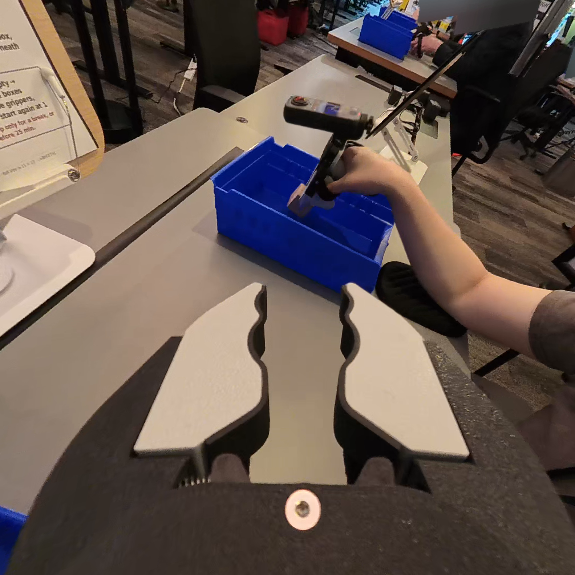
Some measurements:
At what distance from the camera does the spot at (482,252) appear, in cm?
It's about 213.4 cm away.
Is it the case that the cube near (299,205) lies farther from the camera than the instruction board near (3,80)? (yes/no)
yes
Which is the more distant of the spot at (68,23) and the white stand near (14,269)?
It's the spot at (68,23).
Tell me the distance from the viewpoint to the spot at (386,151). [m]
Looks like 1.032 m.
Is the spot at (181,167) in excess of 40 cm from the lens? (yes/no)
yes
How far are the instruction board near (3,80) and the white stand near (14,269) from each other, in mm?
My estimate is 215 mm.
